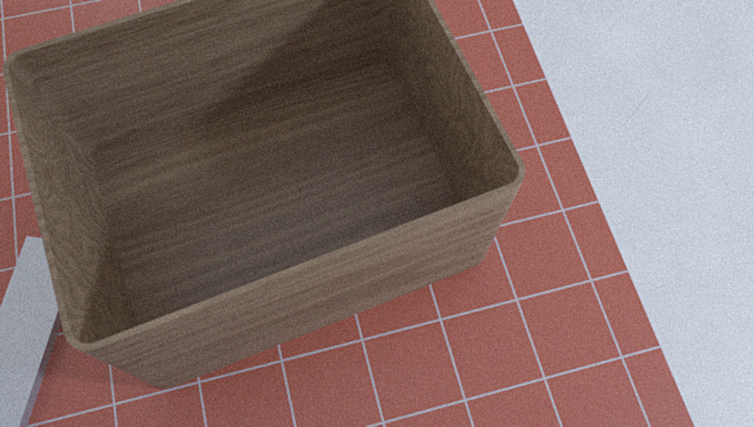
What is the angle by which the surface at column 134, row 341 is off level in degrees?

90

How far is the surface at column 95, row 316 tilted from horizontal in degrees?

90

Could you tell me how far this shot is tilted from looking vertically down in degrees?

23

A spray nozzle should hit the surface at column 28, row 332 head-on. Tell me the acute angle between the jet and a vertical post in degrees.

0

